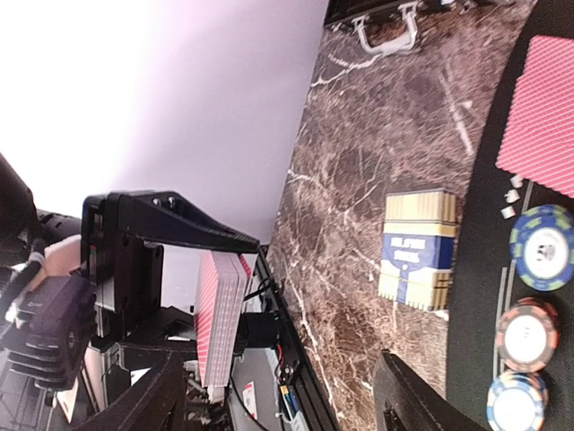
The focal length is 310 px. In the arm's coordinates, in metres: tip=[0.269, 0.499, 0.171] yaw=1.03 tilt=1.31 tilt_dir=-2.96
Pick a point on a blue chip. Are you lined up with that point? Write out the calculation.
Blue chip: pixel (543, 233)
Spot straight below the gripper: (498, 333)
Error right in the image ~ 0.041 m
Error up in the image ~ 0.049 m
Image right, in the arm's axes = (cos(yaw), sin(yaw)) = (cos(1.03), sin(1.03)) = (0.515, 0.857)
Image up, in the arm's axes = (-sin(yaw), cos(yaw)) = (-0.857, 0.515)
Move = error right * image right + error up * image up = 0.041 * (0.515, 0.857) + 0.049 * (-0.857, 0.515) = (-0.021, 0.060) m
New position = tip + move = (0.269, 0.499) + (-0.021, 0.060) = (0.248, 0.559) m
Distance to move = sqrt((-0.021)**2 + 0.060**2) = 0.064 m
Lined up (within 0.02 m)? 0.064 >= 0.02, so no
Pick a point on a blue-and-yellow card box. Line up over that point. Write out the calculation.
Blue-and-yellow card box: pixel (419, 233)
Spot straight below the gripper: (498, 333)
Error right in the image ~ -0.056 m
Error up in the image ~ 0.081 m
Image right, in the arm's axes = (cos(yaw), sin(yaw)) = (cos(1.03), sin(1.03)) = (0.515, 0.857)
Image up, in the arm's axes = (-sin(yaw), cos(yaw)) = (-0.857, 0.515)
Move = error right * image right + error up * image up = -0.056 * (0.515, 0.857) + 0.081 * (-0.857, 0.515) = (-0.098, -0.006) m
New position = tip + move = (0.269, 0.499) + (-0.098, -0.006) = (0.171, 0.493) m
Distance to move = sqrt((-0.098)**2 + (-0.006)**2) = 0.098 m
Lined up before moving (within 0.02 m)? 0.098 >= 0.02, so no
